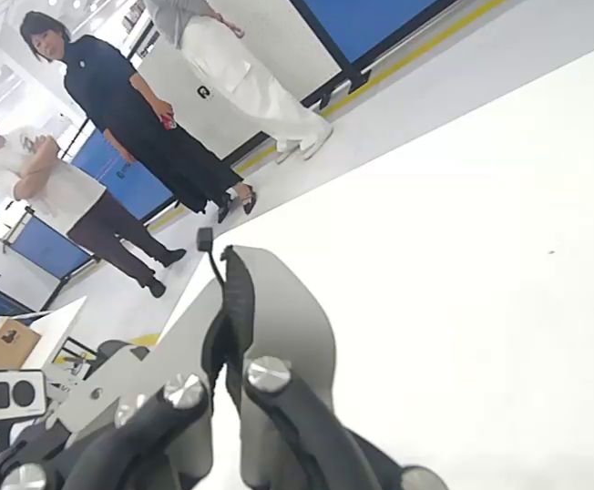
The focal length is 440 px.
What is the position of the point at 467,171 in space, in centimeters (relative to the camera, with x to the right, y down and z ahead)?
(15.7, -6.5, 42.0)

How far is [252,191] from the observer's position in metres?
2.597

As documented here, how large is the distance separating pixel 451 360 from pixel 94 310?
3.532 metres

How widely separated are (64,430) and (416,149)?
453 mm

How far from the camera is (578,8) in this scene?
1.637 metres

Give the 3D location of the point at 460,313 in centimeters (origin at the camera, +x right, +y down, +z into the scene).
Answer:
(12.1, 5.3, 32.5)

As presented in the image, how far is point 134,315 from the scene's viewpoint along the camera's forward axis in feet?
8.451

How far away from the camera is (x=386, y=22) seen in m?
2.362

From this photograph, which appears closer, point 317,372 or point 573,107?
point 317,372

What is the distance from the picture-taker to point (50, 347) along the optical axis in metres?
1.375

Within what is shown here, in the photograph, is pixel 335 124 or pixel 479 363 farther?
pixel 335 124

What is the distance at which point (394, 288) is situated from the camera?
386 mm

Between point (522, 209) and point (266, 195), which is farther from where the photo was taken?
point (266, 195)

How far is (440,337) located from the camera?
1.057 feet

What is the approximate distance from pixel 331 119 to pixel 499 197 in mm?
2233

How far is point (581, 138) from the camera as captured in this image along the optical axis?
35.9cm

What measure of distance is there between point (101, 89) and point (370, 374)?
234.4 centimetres

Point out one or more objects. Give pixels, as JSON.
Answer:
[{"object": "black zip tie", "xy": [205, 241]}]
